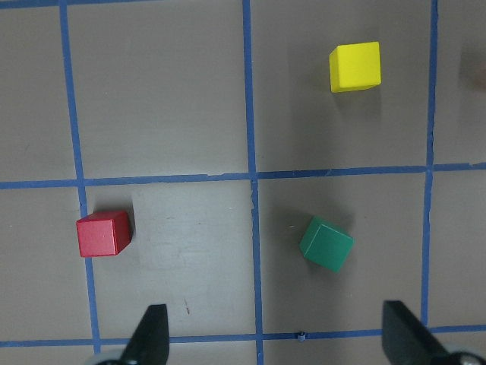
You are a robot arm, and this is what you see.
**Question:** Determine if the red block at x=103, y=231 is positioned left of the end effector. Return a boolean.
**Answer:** true

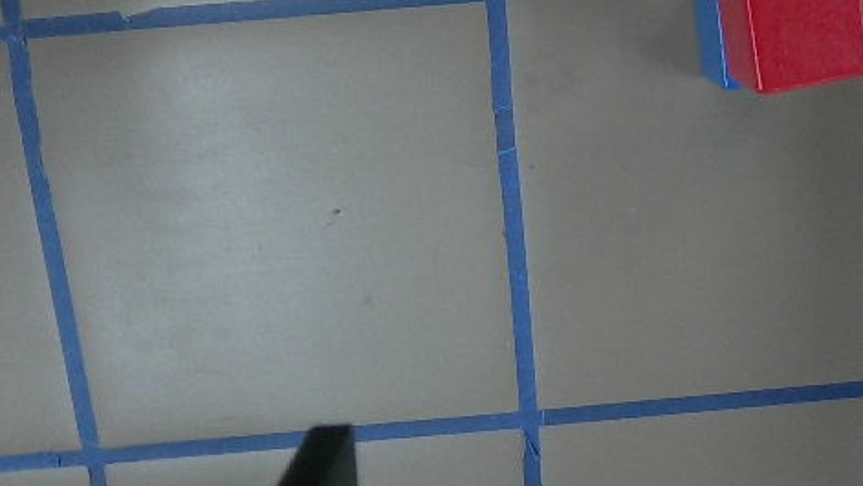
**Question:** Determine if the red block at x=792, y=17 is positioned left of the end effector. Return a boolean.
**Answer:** false

